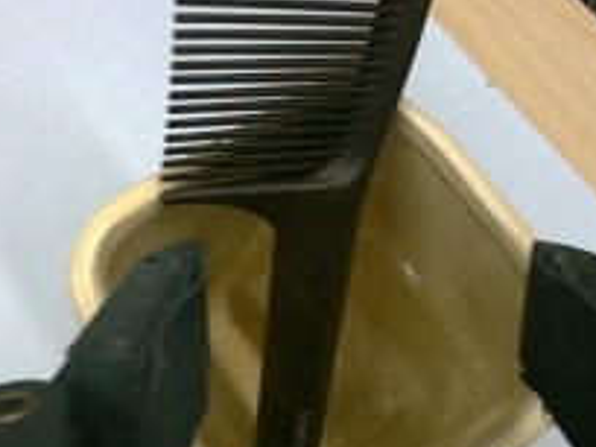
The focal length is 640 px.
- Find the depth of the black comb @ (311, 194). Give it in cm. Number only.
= 12.8
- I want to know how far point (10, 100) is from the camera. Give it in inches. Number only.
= 9.8
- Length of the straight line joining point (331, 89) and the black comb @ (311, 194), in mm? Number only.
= 21
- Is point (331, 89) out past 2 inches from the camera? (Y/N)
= Y.
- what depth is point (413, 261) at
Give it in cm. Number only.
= 16.4
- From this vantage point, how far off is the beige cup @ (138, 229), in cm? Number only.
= 12.3
